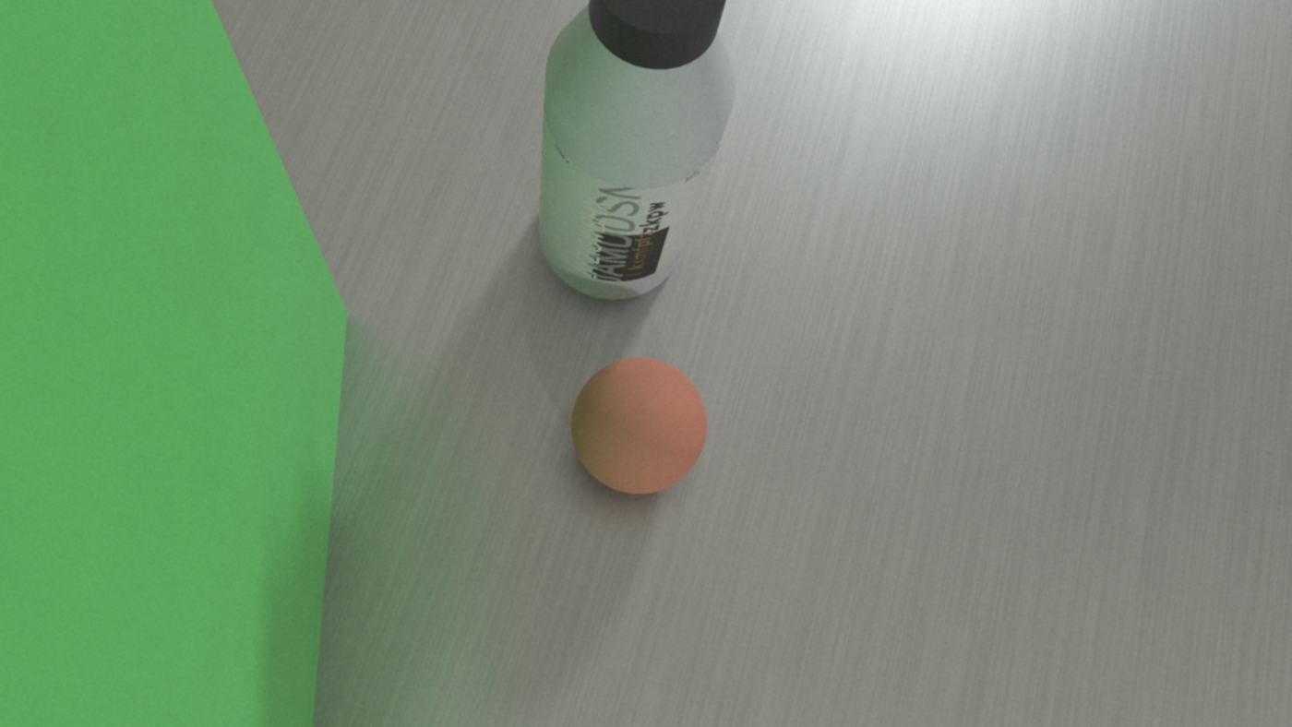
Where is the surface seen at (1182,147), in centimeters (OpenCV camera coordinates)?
(19.9, -8.0, 38.0)

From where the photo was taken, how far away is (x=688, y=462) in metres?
0.291

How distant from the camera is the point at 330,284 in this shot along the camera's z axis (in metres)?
0.295

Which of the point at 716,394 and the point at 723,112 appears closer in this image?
the point at 723,112

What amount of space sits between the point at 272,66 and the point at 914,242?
0.742 ft

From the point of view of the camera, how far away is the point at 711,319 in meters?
0.336

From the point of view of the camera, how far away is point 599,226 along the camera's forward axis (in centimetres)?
28.6

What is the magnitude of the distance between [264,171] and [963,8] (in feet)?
0.916

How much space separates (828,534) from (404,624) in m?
0.130

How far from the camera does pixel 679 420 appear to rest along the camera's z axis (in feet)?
0.934

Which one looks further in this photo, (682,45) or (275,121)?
(275,121)

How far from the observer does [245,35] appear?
1.146 feet

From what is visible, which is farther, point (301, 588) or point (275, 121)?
point (275, 121)

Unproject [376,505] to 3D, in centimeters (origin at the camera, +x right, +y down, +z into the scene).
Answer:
(-8.0, 4.2, 30.5)

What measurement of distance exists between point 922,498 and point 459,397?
0.489 feet

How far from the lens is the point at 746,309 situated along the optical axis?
0.339 meters

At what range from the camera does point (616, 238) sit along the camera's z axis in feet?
0.955
